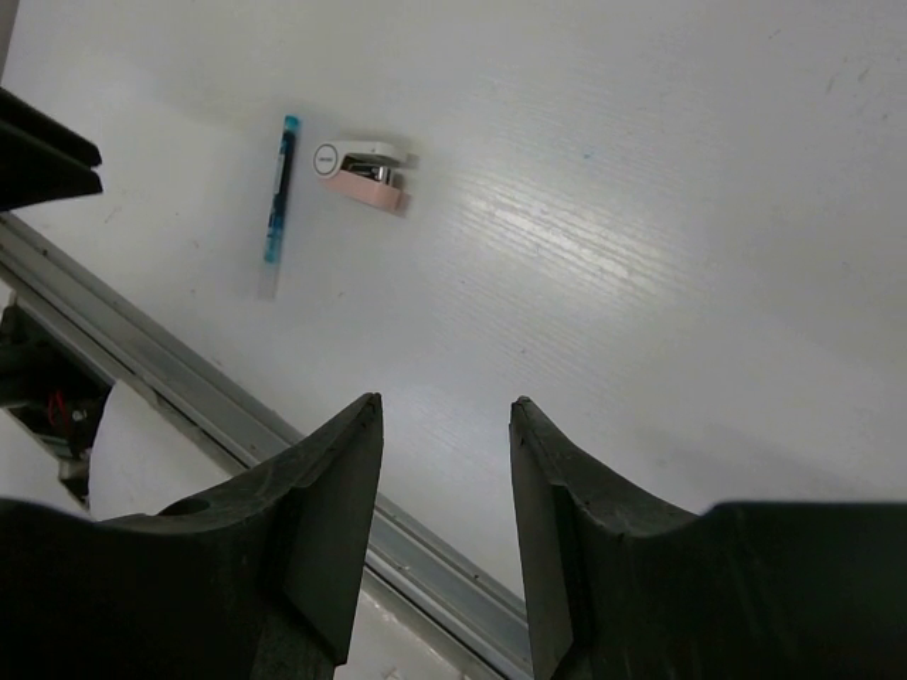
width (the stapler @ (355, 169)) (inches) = 1.5
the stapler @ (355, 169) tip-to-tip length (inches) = 2.2
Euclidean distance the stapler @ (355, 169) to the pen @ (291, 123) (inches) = 3.4
